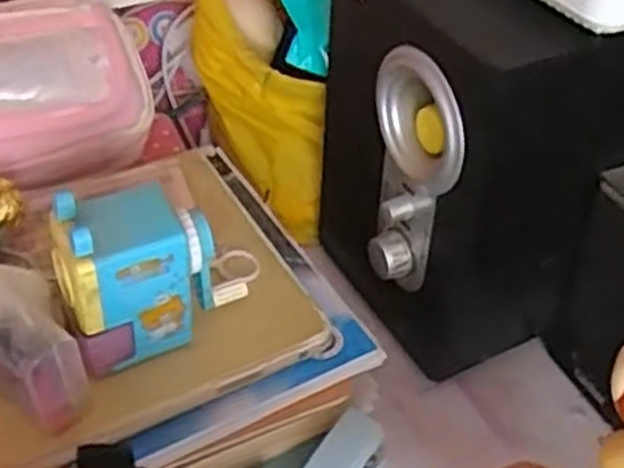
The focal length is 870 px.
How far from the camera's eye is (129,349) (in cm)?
43.1

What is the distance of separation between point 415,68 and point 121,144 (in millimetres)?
204

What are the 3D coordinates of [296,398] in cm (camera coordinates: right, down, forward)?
(-0.8, 8.4, 45.3)

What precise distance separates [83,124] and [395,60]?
0.645 ft

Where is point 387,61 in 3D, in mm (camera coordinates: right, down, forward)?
(40, -90, 451)

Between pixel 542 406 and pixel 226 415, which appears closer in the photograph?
pixel 226 415

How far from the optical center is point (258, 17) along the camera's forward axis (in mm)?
591

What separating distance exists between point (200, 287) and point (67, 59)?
17.4 centimetres

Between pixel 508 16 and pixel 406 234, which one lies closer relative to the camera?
pixel 508 16

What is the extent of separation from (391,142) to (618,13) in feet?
0.461

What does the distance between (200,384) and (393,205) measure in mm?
142

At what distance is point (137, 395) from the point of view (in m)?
0.429

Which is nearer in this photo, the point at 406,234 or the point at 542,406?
the point at 406,234

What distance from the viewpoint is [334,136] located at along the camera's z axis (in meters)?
0.576

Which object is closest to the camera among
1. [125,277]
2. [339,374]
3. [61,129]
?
[125,277]

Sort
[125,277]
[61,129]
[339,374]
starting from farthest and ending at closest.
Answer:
1. [61,129]
2. [339,374]
3. [125,277]

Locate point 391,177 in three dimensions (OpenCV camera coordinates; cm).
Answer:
(4.5, -3.2, 48.7)

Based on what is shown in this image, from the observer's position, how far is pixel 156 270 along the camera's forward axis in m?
0.407

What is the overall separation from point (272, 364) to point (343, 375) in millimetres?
41

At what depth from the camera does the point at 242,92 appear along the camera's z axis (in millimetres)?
599

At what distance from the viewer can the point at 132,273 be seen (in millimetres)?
402

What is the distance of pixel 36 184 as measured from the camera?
1.771ft

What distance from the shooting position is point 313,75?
0.547 metres
